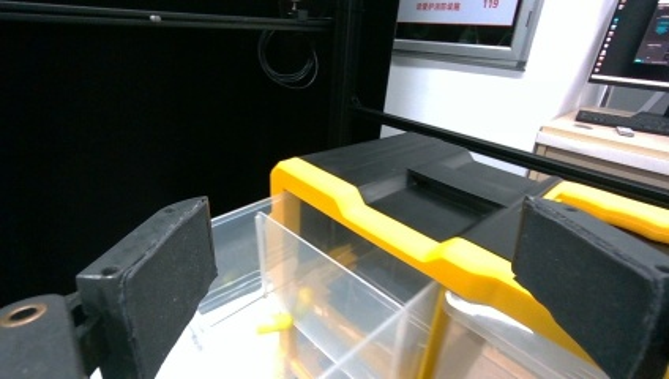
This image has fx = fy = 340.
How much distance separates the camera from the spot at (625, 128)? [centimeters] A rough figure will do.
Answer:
112 centimeters
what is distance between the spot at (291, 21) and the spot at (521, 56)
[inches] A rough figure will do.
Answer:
31 inches
